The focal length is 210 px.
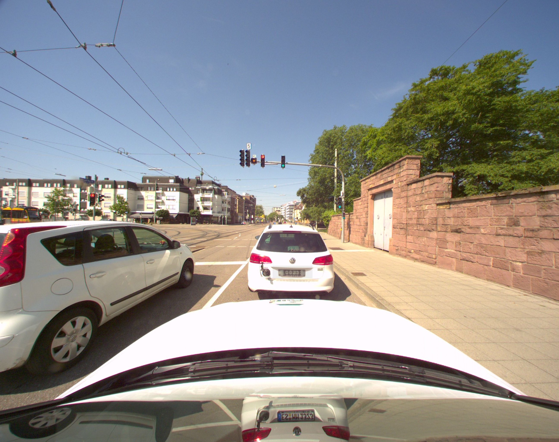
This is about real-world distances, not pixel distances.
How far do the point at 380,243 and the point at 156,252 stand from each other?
996 cm

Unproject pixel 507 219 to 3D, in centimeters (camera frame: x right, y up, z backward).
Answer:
(467, 1, -435)

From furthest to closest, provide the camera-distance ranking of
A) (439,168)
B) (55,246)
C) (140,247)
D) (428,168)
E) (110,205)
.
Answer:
(110,205), (428,168), (439,168), (140,247), (55,246)

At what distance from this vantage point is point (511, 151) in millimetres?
13013

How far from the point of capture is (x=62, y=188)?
6110 cm

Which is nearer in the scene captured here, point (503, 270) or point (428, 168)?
point (503, 270)

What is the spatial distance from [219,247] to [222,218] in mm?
61041

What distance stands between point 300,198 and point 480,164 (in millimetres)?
20749

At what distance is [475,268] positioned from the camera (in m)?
5.09

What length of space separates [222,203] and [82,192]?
131ft

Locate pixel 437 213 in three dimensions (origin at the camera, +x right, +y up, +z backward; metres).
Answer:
(4.69, 0.19, -6.35)

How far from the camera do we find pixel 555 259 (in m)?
3.59

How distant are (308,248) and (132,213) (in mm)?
75723

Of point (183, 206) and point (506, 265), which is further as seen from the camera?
point (183, 206)

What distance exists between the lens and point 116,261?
2838 mm

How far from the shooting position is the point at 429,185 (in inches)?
263

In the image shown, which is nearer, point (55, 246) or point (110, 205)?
point (55, 246)

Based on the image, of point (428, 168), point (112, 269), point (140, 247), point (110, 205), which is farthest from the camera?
point (110, 205)

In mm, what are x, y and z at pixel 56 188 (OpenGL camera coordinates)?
(-58994, 7983, -54320)

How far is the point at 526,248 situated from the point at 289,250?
4.59 m

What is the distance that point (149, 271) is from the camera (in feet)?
11.3

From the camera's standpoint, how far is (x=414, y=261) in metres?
7.12

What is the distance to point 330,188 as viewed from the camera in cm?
2626
